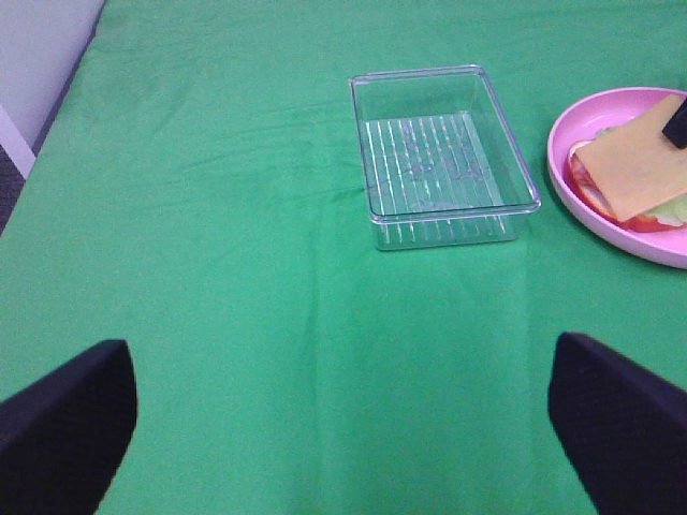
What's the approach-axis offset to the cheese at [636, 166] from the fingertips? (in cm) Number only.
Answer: 34
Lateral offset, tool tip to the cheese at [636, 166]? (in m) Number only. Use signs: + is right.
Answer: 0.25
